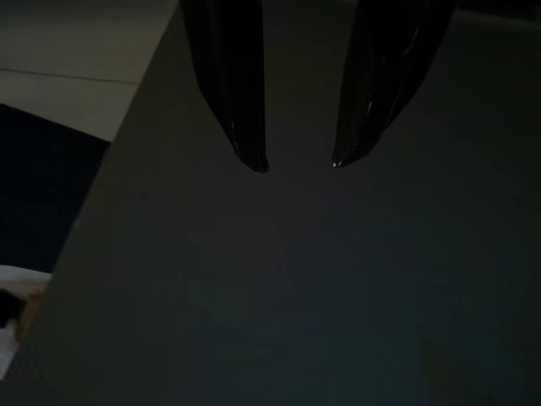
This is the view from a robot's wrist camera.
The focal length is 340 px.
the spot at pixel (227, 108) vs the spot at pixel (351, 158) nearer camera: spot at pixel (227, 108)
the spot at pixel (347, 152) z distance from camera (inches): 3.8
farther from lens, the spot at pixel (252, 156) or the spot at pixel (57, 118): spot at pixel (57, 118)
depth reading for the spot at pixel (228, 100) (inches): 3.0
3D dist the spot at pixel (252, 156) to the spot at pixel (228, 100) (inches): 0.8
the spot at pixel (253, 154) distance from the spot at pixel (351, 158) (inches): 1.2
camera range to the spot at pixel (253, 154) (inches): 3.7
